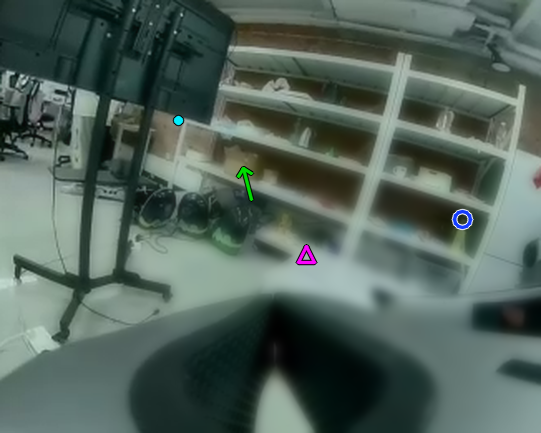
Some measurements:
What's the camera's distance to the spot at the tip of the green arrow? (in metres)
2.28 meters
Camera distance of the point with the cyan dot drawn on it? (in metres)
3.42 meters
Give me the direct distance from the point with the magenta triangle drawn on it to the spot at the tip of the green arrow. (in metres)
1.02 meters
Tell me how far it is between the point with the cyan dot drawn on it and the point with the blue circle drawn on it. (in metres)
3.80 meters
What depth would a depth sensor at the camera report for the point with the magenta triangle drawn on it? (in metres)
1.74 meters
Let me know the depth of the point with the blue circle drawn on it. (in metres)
2.15 meters
